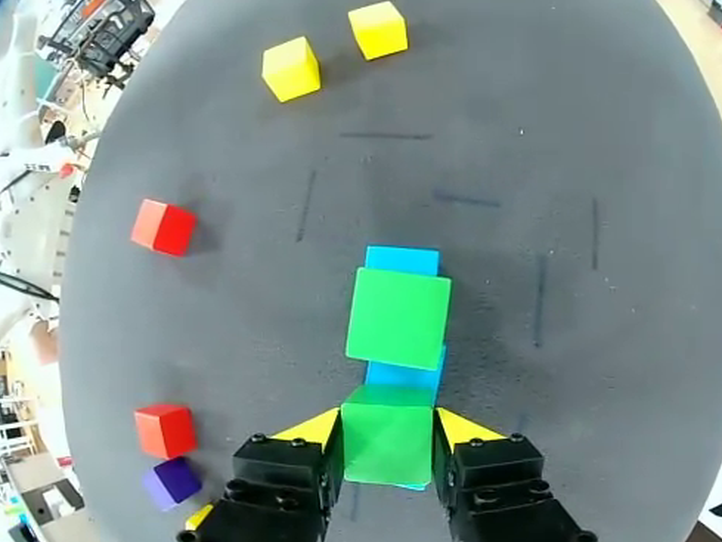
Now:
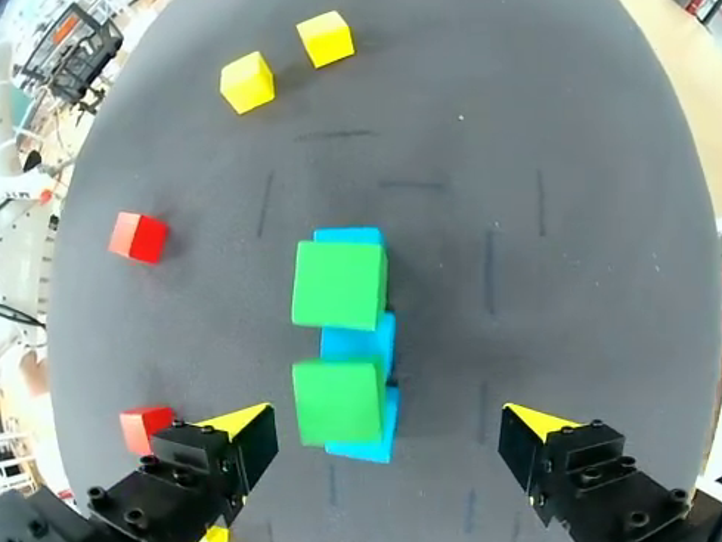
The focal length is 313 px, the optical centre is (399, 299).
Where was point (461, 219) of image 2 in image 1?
[516, 241]
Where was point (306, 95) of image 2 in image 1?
[354, 88]
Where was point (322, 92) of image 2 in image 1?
[372, 87]
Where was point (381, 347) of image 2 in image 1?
[431, 380]
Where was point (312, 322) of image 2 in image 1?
[366, 357]
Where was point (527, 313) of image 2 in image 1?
[572, 345]
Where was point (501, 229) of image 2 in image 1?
[555, 256]
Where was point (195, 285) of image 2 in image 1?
[224, 284]
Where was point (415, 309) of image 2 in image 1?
[462, 333]
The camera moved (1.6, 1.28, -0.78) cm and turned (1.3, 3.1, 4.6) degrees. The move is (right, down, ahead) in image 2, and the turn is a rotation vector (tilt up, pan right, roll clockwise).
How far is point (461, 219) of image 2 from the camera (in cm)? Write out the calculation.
Match in image 1: (516, 241)
Lens distortion: too large to triangulate
Depth ≈ 16.2 cm
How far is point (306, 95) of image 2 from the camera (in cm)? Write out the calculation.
Match in image 1: (354, 88)
Lens distortion: too large to triangulate
Depth ≈ 17.5 cm
